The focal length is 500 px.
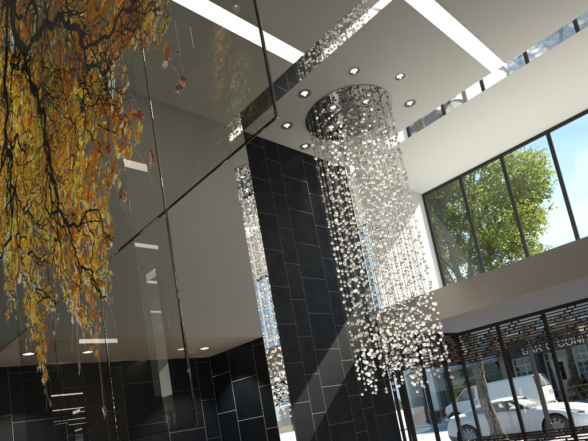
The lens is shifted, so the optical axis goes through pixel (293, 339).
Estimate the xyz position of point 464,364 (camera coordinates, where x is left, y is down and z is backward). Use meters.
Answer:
(-3.50, 0.52, -10.14)

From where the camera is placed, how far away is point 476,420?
9.96 meters

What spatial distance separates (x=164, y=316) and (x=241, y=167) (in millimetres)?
6308

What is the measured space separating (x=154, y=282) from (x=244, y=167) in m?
6.29

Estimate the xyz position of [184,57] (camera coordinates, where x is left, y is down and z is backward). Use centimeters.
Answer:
(27, -70, -123)

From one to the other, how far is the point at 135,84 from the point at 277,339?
5.44m

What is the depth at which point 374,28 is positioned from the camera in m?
5.81

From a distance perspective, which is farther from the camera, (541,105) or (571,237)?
(571,237)

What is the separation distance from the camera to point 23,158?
7.08ft

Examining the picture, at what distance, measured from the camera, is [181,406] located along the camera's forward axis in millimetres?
1264

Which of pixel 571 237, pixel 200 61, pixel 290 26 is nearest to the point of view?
pixel 200 61

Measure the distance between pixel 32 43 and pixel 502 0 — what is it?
5757mm

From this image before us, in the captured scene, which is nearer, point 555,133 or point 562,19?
point 562,19

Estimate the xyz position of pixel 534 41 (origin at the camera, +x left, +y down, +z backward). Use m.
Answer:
(-3.18, -3.93, -6.54)

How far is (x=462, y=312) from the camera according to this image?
7.70m

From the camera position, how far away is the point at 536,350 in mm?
9151

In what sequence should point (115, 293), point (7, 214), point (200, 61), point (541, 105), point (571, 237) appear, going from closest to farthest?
1. point (200, 61)
2. point (115, 293)
3. point (7, 214)
4. point (541, 105)
5. point (571, 237)

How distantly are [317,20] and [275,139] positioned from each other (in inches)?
89.7

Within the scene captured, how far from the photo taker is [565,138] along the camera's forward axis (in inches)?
344

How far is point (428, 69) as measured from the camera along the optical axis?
22.0 feet

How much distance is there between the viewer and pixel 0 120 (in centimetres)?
241

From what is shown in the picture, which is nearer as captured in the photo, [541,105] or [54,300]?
[54,300]

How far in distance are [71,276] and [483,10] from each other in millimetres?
6244
